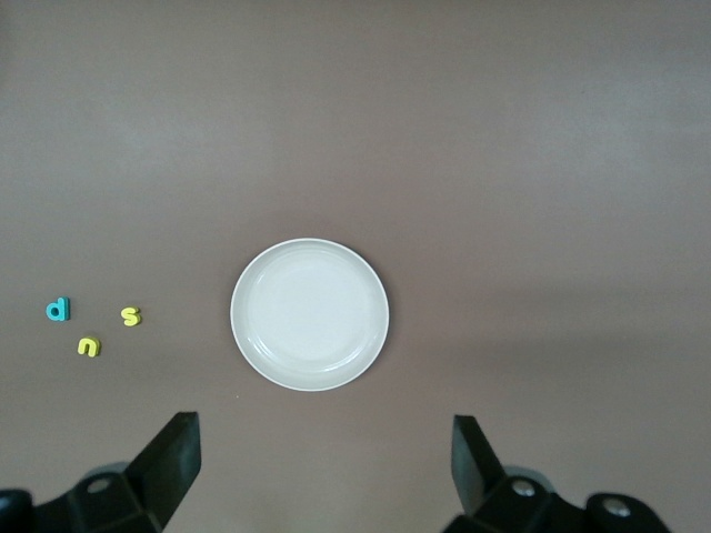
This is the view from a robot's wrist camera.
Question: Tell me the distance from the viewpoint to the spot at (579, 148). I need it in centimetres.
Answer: 52.4 centimetres.

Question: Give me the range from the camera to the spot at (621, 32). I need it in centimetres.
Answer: 50.2 centimetres.

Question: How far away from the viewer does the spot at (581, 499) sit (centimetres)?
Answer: 59.9 centimetres.

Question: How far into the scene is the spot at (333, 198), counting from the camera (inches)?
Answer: 21.2 inches.

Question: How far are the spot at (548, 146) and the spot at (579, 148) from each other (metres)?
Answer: 0.039 metres.

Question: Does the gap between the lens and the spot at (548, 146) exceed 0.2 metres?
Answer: Yes.

